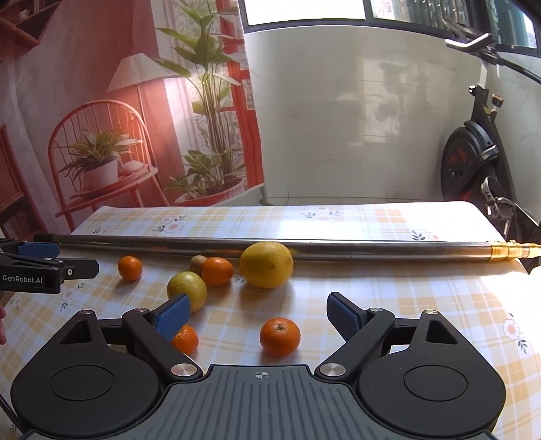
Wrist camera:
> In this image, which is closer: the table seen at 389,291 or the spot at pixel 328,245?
The table seen at 389,291 is nearer.
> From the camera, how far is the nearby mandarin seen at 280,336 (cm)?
Around 21.1 centimetres.
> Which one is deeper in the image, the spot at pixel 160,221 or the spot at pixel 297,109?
the spot at pixel 297,109
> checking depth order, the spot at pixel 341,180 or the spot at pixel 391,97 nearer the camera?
I'd say the spot at pixel 391,97.
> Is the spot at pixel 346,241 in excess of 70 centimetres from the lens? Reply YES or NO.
NO.
